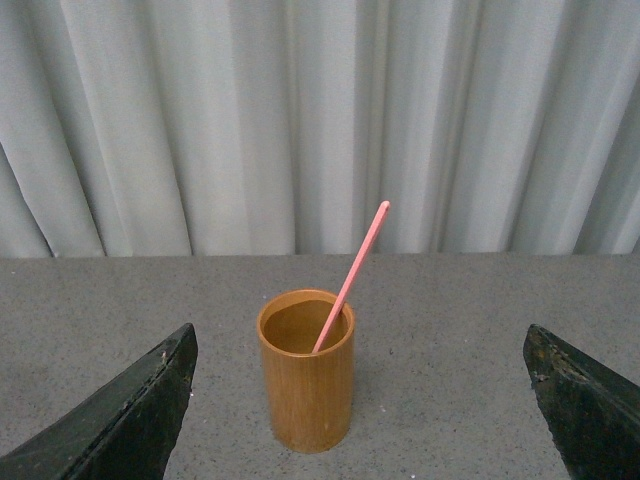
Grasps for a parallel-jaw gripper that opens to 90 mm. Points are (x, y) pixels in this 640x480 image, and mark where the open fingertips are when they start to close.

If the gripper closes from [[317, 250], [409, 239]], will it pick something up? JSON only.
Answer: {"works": true}

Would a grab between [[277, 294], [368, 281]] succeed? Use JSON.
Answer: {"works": false, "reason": "finger_hits_object"}

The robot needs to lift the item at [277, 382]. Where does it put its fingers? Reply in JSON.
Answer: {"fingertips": [[251, 349], [360, 347]]}

